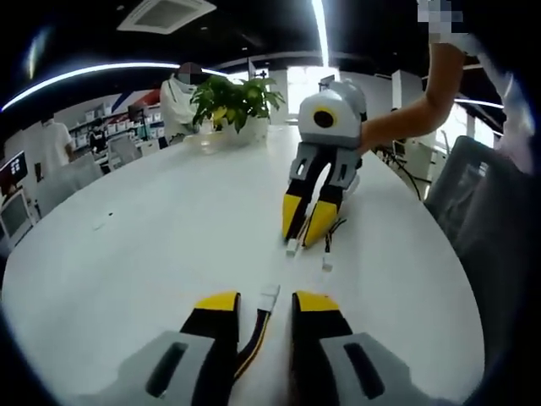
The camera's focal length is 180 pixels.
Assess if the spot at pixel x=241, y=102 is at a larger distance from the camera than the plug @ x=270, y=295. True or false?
true

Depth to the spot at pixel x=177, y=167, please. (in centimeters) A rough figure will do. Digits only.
49

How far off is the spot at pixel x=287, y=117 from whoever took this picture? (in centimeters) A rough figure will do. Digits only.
509

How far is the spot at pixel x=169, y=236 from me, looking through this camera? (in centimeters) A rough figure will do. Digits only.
20

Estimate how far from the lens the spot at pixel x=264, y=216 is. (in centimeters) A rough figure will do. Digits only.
24

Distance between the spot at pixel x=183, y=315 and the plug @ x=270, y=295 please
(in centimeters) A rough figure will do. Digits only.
7

